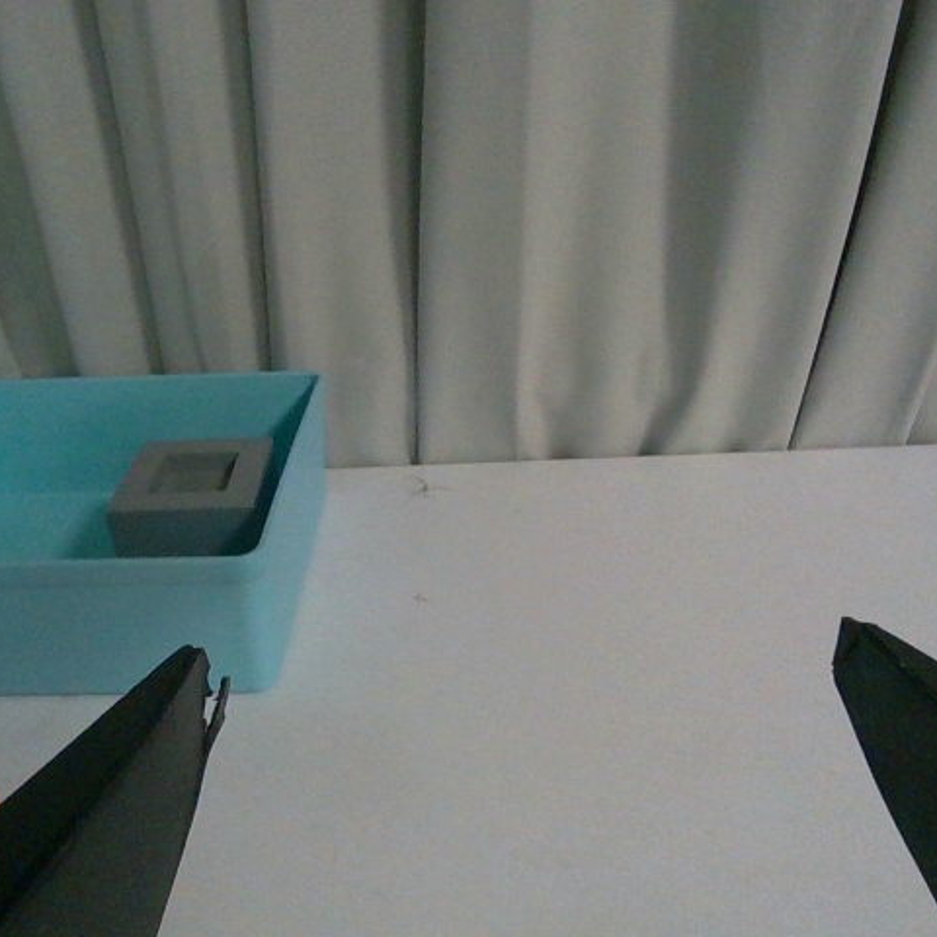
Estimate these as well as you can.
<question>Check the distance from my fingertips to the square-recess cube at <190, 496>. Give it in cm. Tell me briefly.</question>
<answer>Straight-line range from the fingertips to the square-recess cube at <190, 496>: 40.8 cm.</answer>
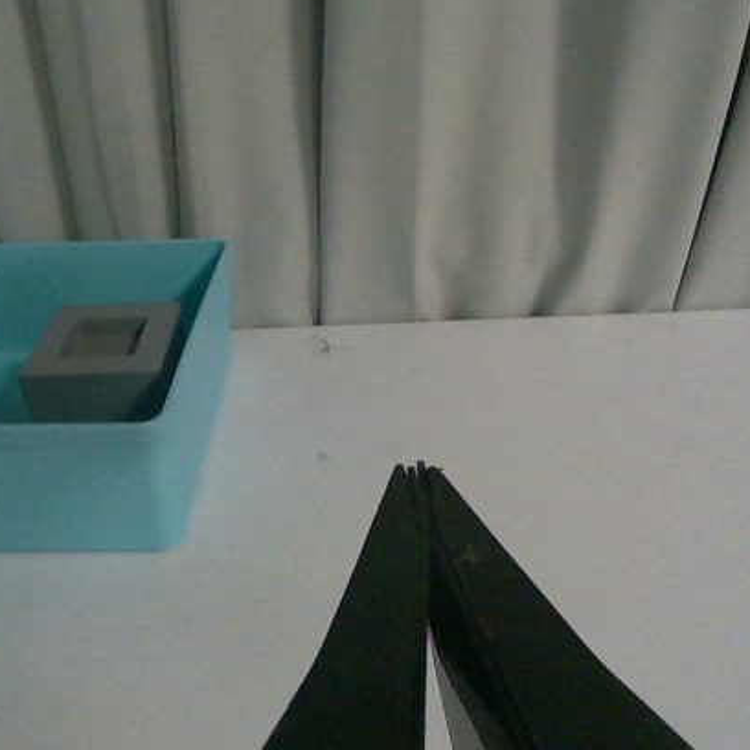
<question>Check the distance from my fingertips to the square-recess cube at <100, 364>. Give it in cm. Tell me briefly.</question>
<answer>Straight-line range from the fingertips to the square-recess cube at <100, 364>: 39.9 cm.</answer>
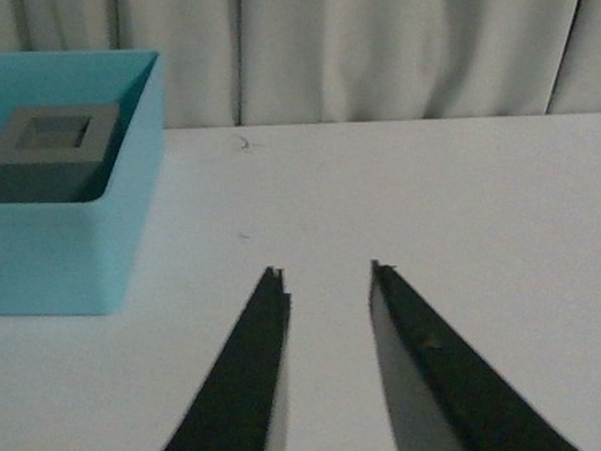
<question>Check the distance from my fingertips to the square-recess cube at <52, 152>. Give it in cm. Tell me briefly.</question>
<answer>Straight-line range from the fingertips to the square-recess cube at <52, 152>: 40.8 cm.</answer>
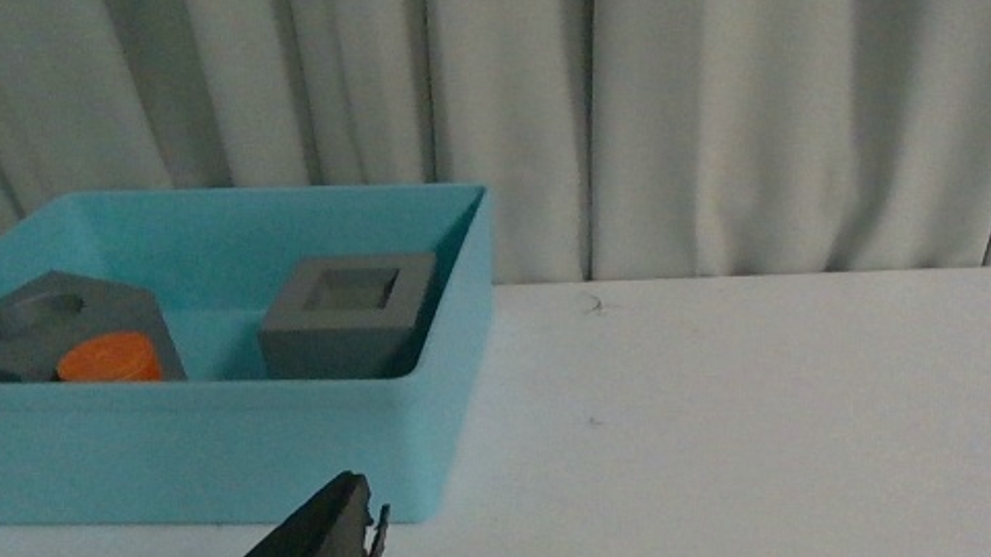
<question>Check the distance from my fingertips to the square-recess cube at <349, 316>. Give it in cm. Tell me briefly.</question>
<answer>Straight-line range from the fingertips to the square-recess cube at <349, 316>: 40.5 cm.</answer>
